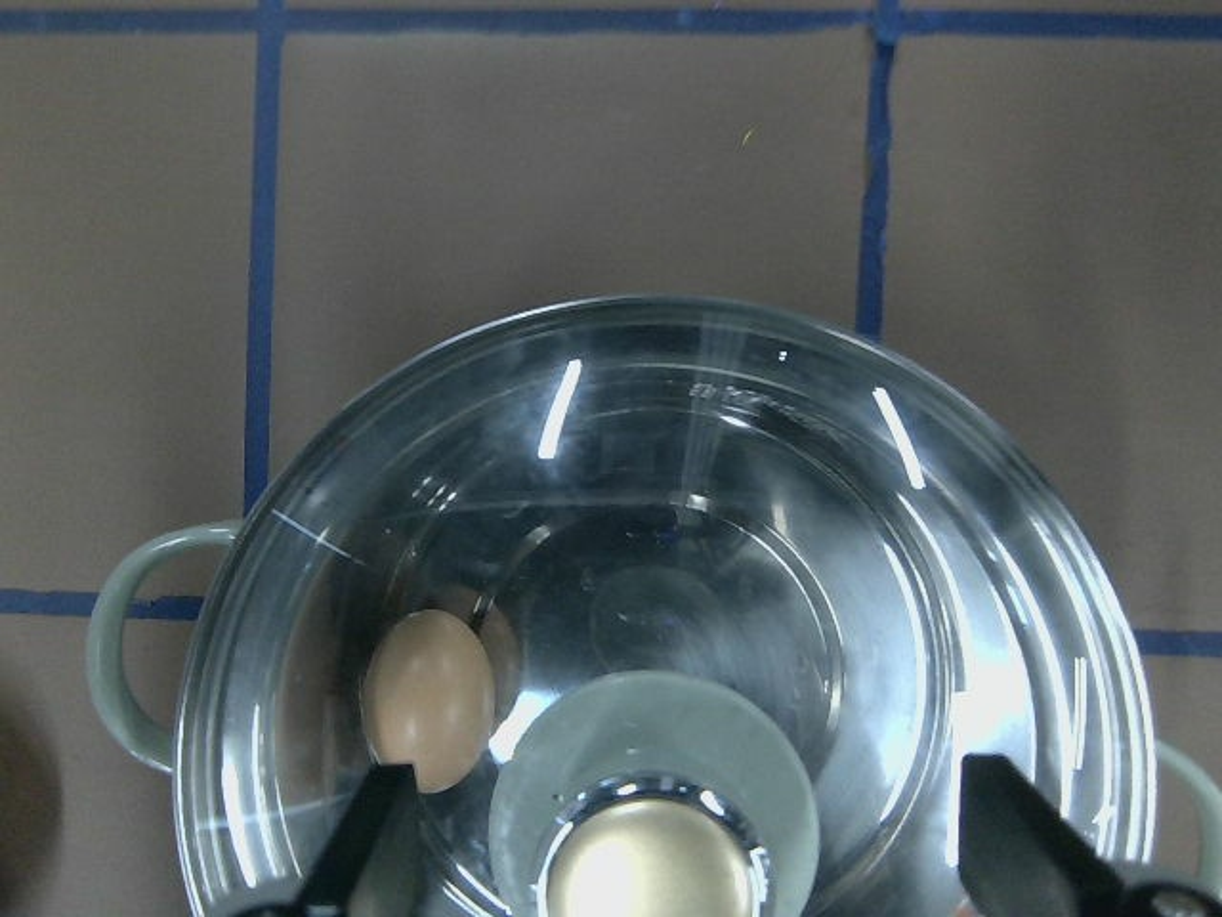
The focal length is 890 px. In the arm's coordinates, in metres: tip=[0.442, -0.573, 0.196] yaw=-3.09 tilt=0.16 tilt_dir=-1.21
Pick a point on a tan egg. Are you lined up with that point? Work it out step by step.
Tan egg: at (426, 692)
Going straight down, the gripper lands at: (678, 747)
Gap right in the image ≈ -0.078 m
Gap up in the image ≈ -0.008 m (measured parallel to the ground, though from here the point appears above the landing spot)
Image right, in the arm's axes = (cos(yaw), sin(yaw)) = (cos(-3.09), sin(-3.09)) = (-0.999, -0.052)
Image up, in the arm's axes = (-sin(yaw), cos(yaw)) = (0.052, -0.999)
Move = gap right × image right + gap up × image up = -0.078 × (-0.999, -0.052) + (-0.008) × (0.052, -0.999) = (0.078, 0.012) m
Target = tip + move = (0.442, -0.573) + (0.078, 0.012) = (0.520, -0.561) m
Distance to move = √(0.078² + 0.012²) = 0.079 m
Lined up (within 0.02 m)? 0.079 ≥ 0.02, so no
